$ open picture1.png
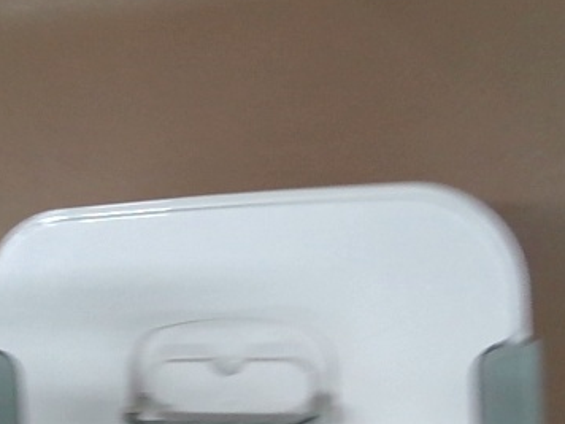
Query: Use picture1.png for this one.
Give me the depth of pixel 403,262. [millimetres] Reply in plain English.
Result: Approximately 334mm.
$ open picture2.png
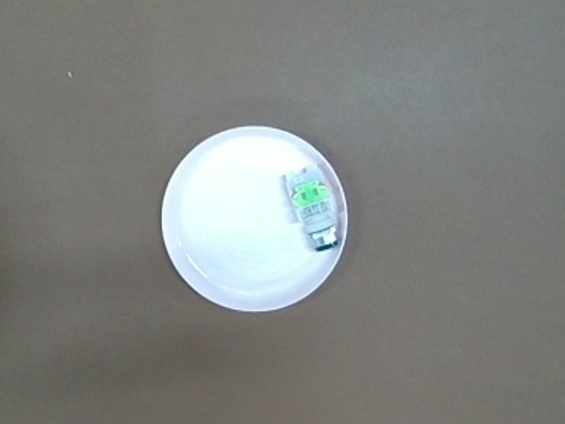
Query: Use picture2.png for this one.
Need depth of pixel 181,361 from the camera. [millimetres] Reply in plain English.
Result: Somewhere near 636mm.
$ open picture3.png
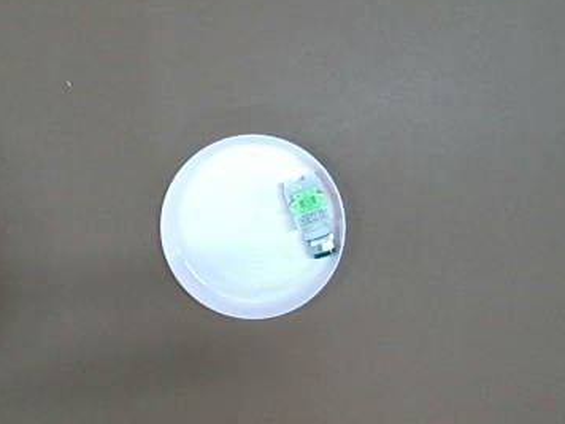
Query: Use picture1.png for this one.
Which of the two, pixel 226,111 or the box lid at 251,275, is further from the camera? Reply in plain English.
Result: Farther: pixel 226,111
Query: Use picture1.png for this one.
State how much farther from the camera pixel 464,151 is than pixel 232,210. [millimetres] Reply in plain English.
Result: About 130mm further away.
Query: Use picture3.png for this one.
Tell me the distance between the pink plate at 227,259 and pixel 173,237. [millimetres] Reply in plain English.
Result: I get 59mm.
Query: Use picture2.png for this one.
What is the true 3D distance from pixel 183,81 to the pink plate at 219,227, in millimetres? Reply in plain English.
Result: That's roughly 149mm.
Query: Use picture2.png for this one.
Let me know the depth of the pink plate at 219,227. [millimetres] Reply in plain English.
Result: I'd say 621mm.
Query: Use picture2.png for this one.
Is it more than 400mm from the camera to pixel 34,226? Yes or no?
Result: Yes.
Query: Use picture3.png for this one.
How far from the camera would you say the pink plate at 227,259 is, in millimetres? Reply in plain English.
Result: Depth: 625mm.
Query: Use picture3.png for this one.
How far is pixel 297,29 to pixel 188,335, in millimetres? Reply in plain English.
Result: Estimated: 328mm.
